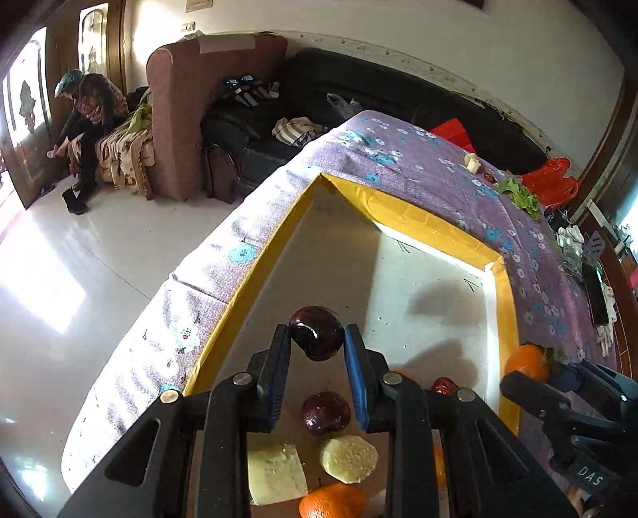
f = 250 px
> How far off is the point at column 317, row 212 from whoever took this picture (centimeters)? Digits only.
24
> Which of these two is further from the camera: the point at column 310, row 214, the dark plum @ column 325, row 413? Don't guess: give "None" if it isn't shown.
point at column 310, row 214
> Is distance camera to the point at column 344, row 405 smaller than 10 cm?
no
